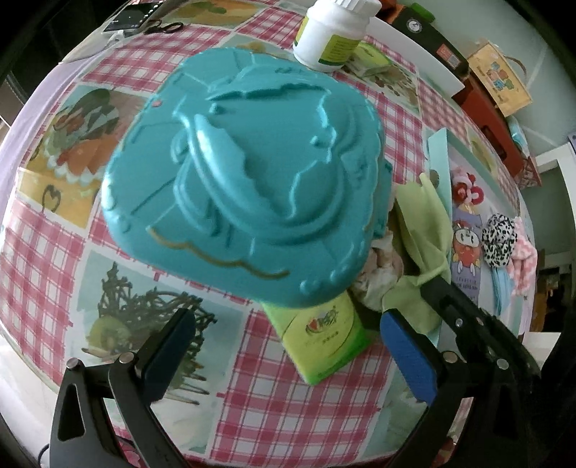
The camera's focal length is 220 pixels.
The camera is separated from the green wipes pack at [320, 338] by 11.1 cm.
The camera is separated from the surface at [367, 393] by 13.8 cm.
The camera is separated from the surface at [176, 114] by 4.5 cm.
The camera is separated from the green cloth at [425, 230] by 14.1 cm.
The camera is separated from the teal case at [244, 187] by 4.5 cm.
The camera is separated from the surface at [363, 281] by 12.8 cm.
